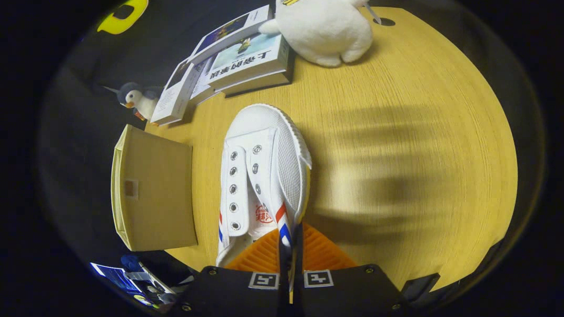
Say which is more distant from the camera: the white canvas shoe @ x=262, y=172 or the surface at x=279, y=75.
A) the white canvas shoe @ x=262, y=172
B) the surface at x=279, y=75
B
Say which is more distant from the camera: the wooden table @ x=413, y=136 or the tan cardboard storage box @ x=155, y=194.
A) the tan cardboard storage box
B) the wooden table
A
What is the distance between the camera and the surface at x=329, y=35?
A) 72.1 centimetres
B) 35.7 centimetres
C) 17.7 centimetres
C
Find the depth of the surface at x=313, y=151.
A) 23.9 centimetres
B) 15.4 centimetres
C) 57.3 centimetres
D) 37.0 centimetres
A
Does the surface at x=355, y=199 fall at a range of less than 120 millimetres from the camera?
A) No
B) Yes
A
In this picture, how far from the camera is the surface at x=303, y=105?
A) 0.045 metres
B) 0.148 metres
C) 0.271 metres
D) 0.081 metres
C
